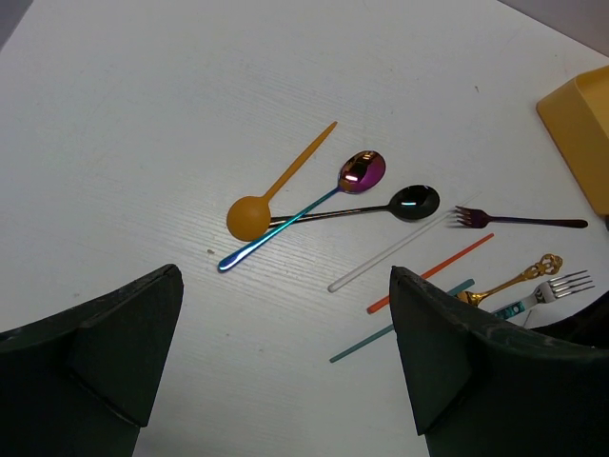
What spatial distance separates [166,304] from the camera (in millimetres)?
132

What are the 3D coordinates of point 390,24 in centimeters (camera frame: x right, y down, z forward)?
(12.1, -27.0, 48.2)

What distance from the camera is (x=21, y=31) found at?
1.194ft

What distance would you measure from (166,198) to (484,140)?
15.53 inches

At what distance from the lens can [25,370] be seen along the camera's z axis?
0.214 ft

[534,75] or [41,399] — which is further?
[534,75]

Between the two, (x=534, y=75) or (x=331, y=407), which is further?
(x=534, y=75)

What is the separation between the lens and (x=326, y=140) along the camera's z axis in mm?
418

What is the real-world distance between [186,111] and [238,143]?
0.062 metres

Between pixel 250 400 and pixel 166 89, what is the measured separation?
0.318 m

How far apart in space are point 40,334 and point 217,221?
29.2 cm

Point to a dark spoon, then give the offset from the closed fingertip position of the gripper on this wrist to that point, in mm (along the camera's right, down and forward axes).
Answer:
[414, 203], offset (132, -48, 256)

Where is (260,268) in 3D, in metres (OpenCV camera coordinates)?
(-0.036, 0.036, 0.367)

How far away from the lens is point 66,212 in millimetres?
336

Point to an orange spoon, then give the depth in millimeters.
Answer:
(252, 214), 364 millimeters

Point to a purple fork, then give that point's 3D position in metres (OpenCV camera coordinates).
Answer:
[519,221], at (0.274, -0.013, 0.458)

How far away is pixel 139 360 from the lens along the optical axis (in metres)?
0.110

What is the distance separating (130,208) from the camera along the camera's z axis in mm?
350

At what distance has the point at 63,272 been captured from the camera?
0.324 m

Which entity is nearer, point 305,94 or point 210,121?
point 210,121

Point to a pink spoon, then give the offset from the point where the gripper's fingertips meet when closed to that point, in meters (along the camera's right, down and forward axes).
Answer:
[362, 171], offset (0.073, -0.080, 0.243)
